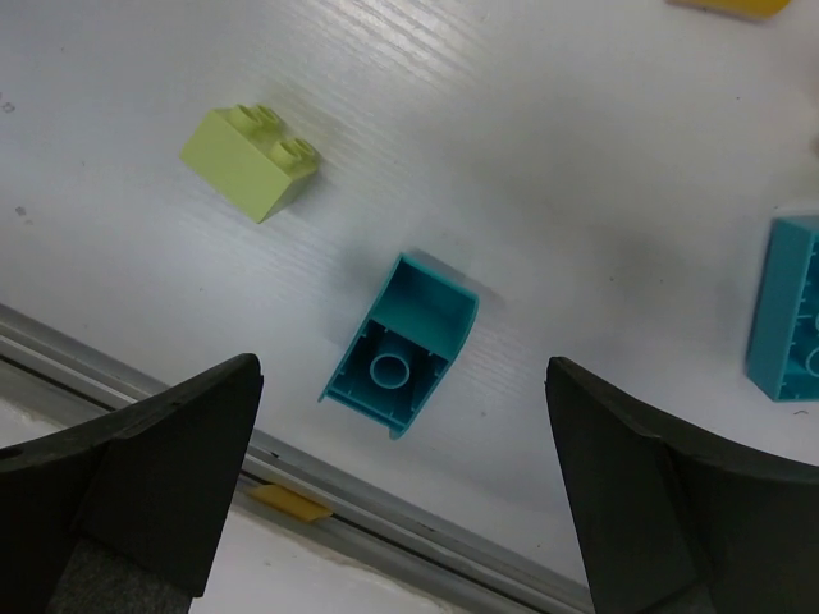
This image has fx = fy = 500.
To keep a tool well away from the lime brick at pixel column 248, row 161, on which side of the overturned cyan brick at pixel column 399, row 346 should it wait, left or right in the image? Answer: Right.
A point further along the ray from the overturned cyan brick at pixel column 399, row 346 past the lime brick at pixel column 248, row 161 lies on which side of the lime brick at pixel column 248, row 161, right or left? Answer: Left.
